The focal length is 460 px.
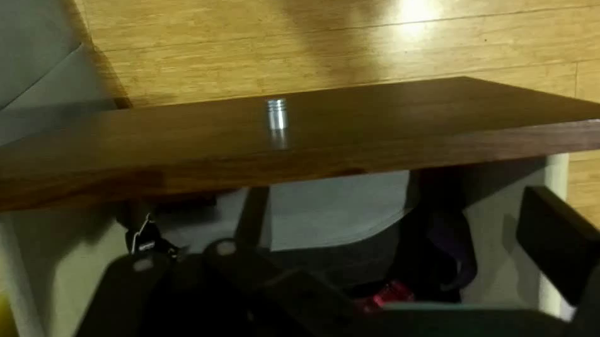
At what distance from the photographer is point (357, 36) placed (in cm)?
114.1

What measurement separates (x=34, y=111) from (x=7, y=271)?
0.898m

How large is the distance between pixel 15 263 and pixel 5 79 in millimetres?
941

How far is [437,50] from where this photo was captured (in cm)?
116.3

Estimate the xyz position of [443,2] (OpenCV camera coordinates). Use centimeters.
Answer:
(35.5, -41.1, 112.8)

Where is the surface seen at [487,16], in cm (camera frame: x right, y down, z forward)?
(47.2, -38.2, 114.5)

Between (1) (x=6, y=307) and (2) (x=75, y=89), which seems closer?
(1) (x=6, y=307)

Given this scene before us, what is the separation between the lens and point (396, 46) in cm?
115.4

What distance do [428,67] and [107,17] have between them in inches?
31.43

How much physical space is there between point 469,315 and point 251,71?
1.101 metres

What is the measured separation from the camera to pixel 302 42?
1.137m

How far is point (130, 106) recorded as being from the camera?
3.807 ft

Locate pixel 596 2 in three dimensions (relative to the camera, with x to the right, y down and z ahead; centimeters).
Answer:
(75.2, -42.2, 115.0)

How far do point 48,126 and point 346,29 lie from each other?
0.722m

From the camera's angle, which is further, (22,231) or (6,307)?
(6,307)

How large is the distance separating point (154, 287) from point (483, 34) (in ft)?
4.014

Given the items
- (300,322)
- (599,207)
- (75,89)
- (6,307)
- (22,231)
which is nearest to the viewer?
(300,322)

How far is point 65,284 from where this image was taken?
0.937 feet

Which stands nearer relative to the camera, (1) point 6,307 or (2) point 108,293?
(2) point 108,293

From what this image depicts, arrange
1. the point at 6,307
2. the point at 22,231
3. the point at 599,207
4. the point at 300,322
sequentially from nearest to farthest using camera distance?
1. the point at 300,322
2. the point at 22,231
3. the point at 6,307
4. the point at 599,207

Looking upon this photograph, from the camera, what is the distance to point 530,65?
1.191 m

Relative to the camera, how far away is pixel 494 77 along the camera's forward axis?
3.919 feet

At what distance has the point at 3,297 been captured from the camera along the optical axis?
0.681 meters
